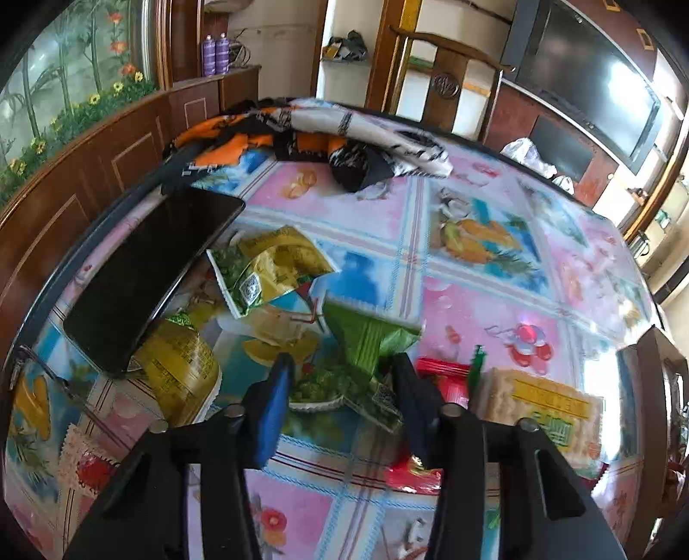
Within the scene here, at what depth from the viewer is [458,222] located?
0.735 ft

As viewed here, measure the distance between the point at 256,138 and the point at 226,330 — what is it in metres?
0.223

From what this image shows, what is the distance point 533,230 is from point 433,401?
278 mm

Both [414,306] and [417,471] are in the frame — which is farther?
[414,306]

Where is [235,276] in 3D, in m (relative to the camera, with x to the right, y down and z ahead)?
(-0.059, -0.007, 0.137)

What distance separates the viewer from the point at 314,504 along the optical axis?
3.53 inches

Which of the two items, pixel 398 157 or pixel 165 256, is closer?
pixel 165 256

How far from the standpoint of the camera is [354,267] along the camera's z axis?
6.86 inches

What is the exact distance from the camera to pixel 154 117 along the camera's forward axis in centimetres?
68.8

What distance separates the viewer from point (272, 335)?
0.452 feet

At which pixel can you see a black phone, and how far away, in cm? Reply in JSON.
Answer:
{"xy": [150, 275], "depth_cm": 13.8}

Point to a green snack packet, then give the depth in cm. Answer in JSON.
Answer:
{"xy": [366, 344], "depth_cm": 11.1}

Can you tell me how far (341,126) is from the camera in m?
0.226

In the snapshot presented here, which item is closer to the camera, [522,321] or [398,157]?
[522,321]

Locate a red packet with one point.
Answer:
(443,383)

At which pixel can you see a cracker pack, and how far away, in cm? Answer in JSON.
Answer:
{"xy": [542, 409], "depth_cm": 10.0}

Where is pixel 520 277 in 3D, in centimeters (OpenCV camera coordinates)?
(15.4, -1.1, 19.3)

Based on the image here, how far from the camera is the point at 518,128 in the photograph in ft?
3.333

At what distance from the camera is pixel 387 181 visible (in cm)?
24.8

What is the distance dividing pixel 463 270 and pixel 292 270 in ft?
0.411

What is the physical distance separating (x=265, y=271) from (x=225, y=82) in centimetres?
128.2
